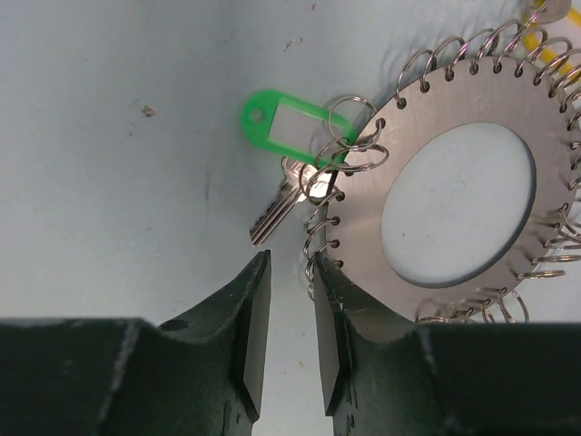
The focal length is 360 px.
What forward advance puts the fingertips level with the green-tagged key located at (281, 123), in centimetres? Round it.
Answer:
about 4 cm
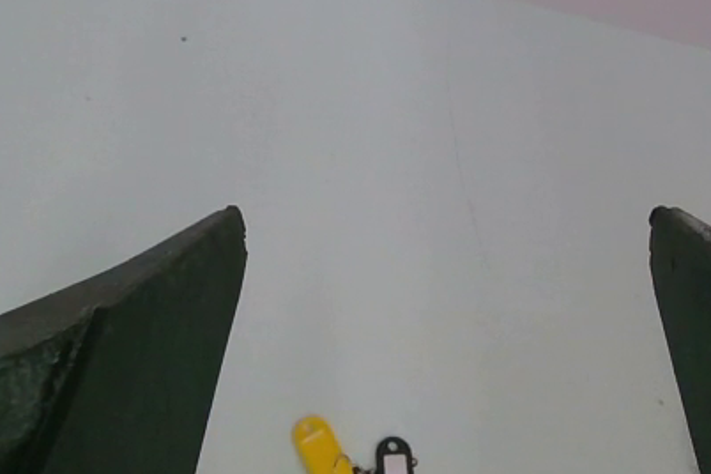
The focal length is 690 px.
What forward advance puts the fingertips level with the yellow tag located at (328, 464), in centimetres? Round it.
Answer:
about 3 cm
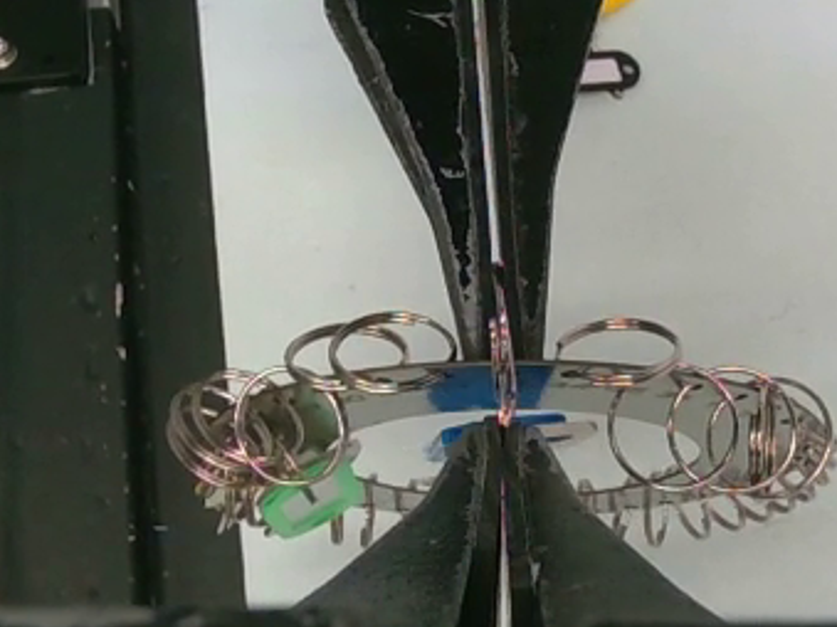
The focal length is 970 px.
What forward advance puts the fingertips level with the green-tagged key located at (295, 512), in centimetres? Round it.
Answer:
about 2 cm
